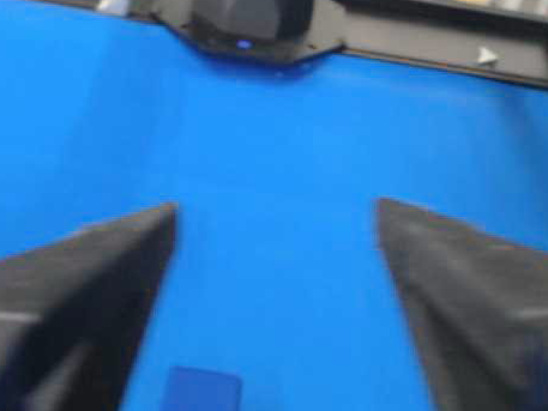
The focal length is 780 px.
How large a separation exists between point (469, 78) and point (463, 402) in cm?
71.8

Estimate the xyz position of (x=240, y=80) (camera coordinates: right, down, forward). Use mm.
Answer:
(-31, -117, 730)

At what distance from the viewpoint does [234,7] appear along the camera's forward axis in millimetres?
747

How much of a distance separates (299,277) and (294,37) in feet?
1.021

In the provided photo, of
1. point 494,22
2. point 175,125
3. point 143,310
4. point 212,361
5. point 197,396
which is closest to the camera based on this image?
point 143,310

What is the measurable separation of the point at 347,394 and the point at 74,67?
0.394 m

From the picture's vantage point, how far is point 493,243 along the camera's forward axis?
12.2cm

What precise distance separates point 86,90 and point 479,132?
35.8 centimetres

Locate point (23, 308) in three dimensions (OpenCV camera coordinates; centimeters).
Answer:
(-3.0, 1.2, 9.4)

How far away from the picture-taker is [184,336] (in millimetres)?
490

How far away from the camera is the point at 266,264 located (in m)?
0.553

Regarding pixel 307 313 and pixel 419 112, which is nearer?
pixel 307 313

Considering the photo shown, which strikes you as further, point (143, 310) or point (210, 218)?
point (210, 218)

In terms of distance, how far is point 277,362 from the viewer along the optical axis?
48.8 cm

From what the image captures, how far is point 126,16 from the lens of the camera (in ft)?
2.582

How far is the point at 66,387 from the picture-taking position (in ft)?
0.403

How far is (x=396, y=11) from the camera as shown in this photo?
0.897 meters
